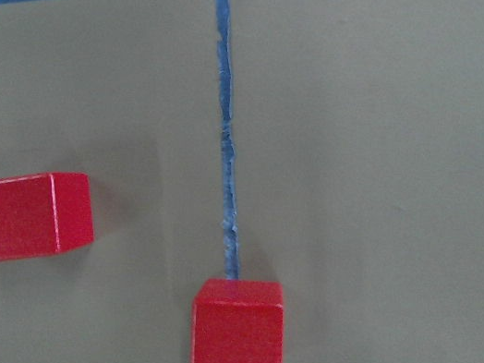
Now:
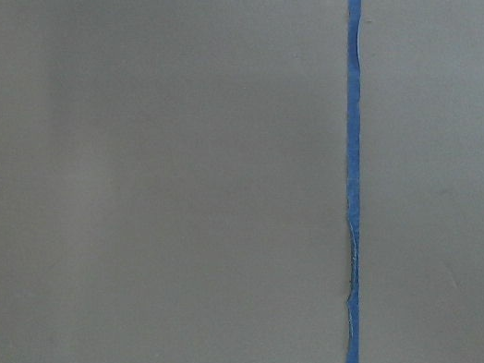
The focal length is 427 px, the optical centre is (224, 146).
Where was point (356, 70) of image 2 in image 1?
out of view
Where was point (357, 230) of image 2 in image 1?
out of view
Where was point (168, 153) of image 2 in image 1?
out of view
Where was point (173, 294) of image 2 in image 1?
out of view
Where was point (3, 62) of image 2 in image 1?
[394, 59]
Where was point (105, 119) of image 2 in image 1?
out of view
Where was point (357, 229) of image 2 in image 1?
out of view
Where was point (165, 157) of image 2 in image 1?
out of view
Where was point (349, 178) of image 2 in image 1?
out of view
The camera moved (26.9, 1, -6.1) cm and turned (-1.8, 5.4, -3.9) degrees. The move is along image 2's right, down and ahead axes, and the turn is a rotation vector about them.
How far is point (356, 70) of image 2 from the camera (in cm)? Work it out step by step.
In image 1: out of view, so can't triangulate
Depth ≈ 33.9 cm
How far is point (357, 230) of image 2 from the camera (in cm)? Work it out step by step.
In image 1: out of view, so can't triangulate
Depth ≈ 33.4 cm
